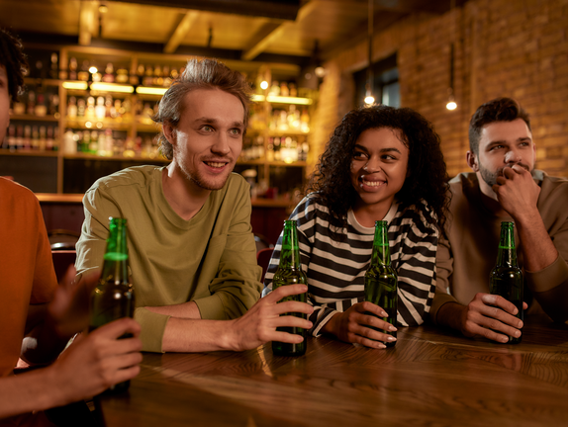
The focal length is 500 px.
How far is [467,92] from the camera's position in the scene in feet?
15.3

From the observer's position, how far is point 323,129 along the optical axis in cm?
658

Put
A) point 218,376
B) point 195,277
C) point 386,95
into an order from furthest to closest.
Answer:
point 386,95 → point 195,277 → point 218,376

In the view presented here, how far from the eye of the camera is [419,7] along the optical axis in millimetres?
4941

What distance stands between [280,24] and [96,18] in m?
2.02

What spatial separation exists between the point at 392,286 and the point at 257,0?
400 centimetres

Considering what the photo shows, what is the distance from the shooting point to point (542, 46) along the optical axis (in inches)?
155

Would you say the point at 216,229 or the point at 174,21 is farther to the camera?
the point at 174,21

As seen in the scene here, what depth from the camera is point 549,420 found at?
27.4 inches

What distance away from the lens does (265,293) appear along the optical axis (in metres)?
1.26

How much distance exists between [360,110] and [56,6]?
4624 millimetres

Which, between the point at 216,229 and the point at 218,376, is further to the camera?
the point at 216,229

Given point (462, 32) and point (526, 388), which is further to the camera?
point (462, 32)

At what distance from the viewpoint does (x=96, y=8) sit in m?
4.98

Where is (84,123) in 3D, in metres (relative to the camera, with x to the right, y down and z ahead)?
(-2.34, -1.06, 5.66)

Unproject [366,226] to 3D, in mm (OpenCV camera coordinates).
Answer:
(228, 38, 1422)

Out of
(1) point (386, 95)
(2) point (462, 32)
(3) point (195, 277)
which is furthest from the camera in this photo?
(1) point (386, 95)

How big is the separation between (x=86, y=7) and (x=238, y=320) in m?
4.94

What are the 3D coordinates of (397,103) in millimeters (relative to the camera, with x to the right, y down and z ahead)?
(1283, -1269, 5849)

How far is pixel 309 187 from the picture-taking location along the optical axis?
1680 mm

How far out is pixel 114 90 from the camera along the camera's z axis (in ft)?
18.9

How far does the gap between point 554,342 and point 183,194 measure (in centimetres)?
94

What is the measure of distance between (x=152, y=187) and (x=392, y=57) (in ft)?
16.9
